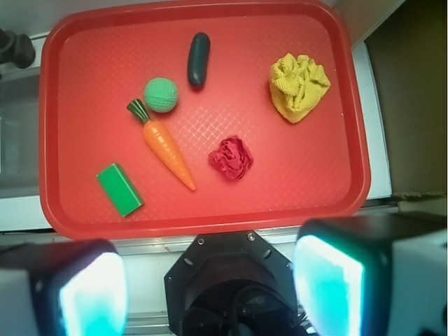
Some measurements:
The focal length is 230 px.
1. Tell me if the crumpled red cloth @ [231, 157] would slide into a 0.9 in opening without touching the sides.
nope
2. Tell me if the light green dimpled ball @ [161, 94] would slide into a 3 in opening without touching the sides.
yep
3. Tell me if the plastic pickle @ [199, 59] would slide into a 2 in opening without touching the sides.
yep
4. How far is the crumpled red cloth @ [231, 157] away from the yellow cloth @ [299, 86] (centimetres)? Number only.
11.2
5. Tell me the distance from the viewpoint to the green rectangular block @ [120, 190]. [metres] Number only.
0.271
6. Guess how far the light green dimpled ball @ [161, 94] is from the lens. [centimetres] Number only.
26.1
